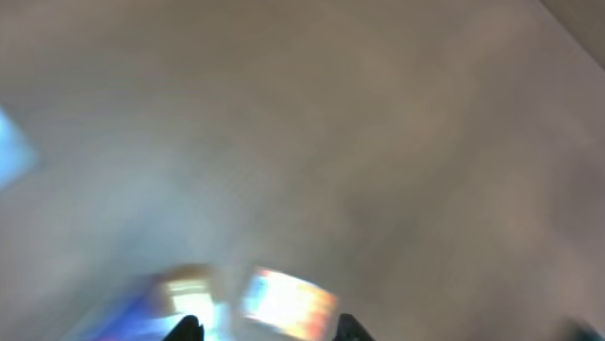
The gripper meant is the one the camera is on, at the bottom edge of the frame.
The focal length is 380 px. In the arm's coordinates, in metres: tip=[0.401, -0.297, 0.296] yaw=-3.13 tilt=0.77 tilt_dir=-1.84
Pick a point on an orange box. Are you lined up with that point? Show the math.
Orange box: pixel (287, 305)
Going straight down, the gripper lands at: (180, 314)
Offset right in the image ≈ 0.111 m
Offset up in the image ≈ 0.010 m
Image right, in the arm's axes = (cos(yaw), sin(yaw)) = (cos(-3.13), sin(-3.13)) = (-1.000, -0.012)
Image up, in the arm's axes = (-sin(yaw), cos(yaw)) = (0.012, -1.000)
Move = offset right × image right + offset up × image up = 0.111 × (-1.000, -0.012) + 0.010 × (0.012, -1.000) = (-0.111, -0.011) m
New position = tip + move = (0.401, -0.297) + (-0.111, -0.011) = (0.290, -0.308) m
Distance to move = √((-0.111)² + (-0.011)²) = 0.112 m
Lined up (within 0.02 m)? 0.112 ≥ 0.02, so no
